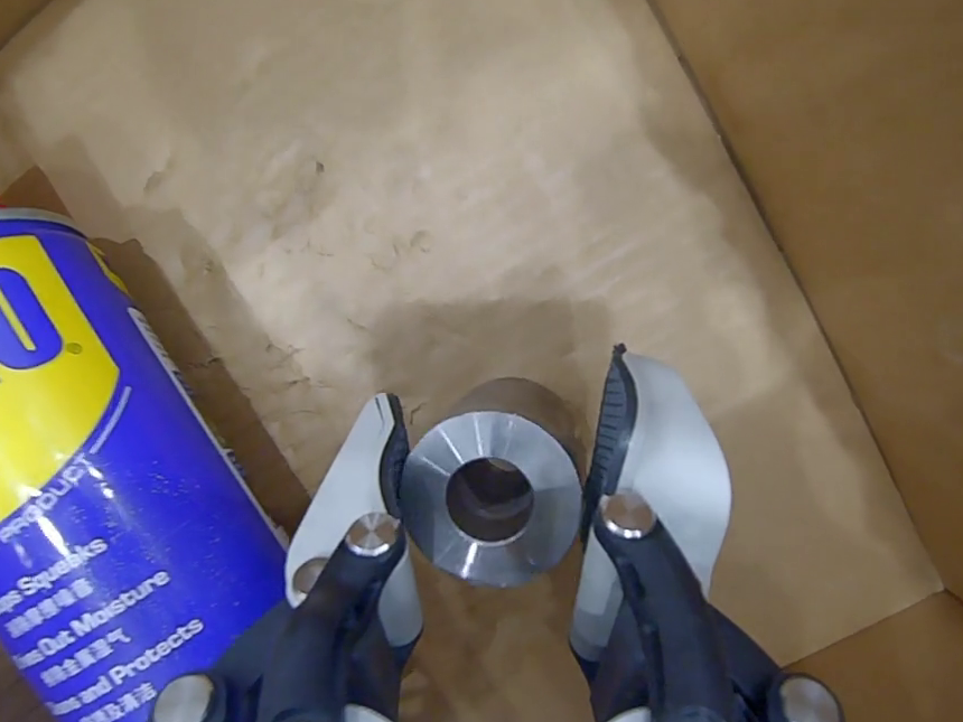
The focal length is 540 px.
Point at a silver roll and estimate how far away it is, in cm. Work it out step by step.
Pixel: (502, 512)
Endpoints: (402, 482), (579, 482)
Size in pixels = 579 − 402 = 177 px
Actual size ≈ 3.5 cm
Depth = focal length × actual size / size in pixels = 540 × 3.5 / 177 = 10.7 cm
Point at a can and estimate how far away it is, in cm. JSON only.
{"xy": [19, 401], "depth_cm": 10.4}
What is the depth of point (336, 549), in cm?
8.8
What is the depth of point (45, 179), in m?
0.154
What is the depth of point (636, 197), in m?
0.145
